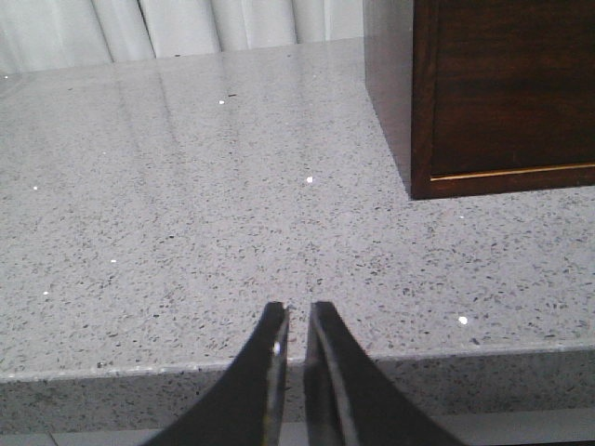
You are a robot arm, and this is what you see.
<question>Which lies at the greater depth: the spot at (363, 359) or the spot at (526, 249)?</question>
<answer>the spot at (526, 249)</answer>
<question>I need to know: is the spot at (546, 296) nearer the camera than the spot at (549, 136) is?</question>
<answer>yes</answer>
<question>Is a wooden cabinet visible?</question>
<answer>yes</answer>
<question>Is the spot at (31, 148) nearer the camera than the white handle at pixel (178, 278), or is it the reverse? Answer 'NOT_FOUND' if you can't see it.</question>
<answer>NOT_FOUND</answer>
